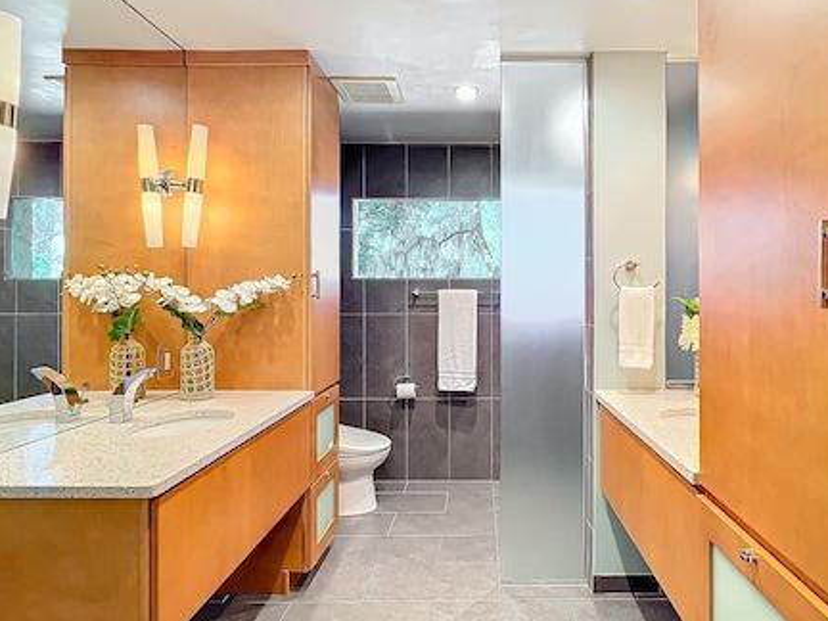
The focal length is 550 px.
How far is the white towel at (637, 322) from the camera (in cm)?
234.6
